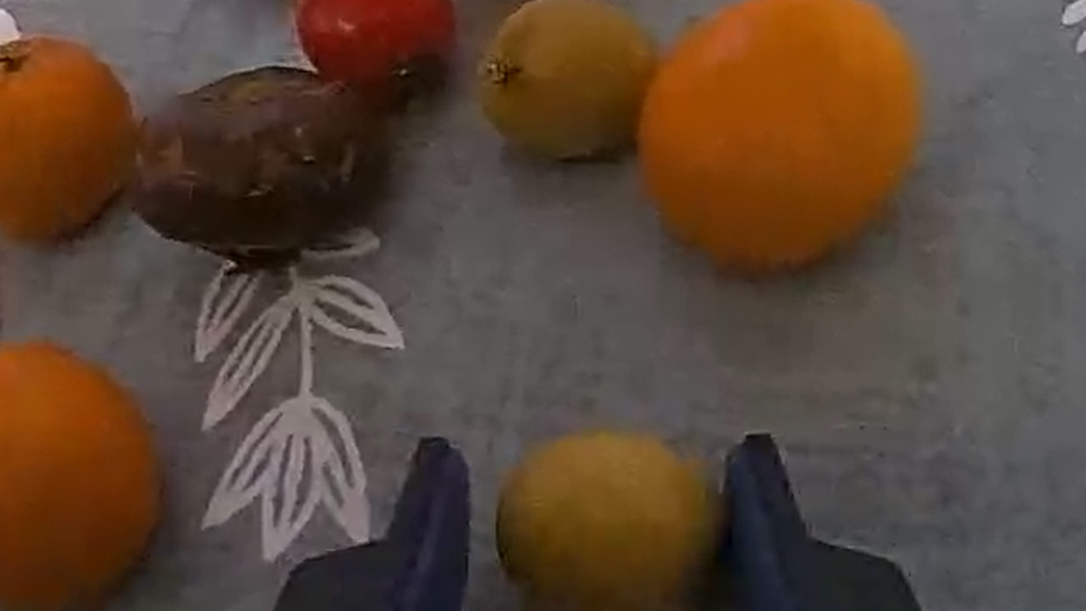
> If I'm facing the camera, should I look to my right or left of the small yellow fruit at column 610, row 525 to find the orange at column 782, row 114?
A. left B. right
A.
> Using screen coordinates where y increases downward, is the dy needed to move a cursor from the orange at column 782, row 114 to the small yellow fruit at column 610, row 525 positive or negative?
A. negative B. positive
B.
> If a grasp were aimed at the exact centre of this view, on which side of the orange at column 782, row 114 would the gripper close, left or right?
A. right B. left
B.
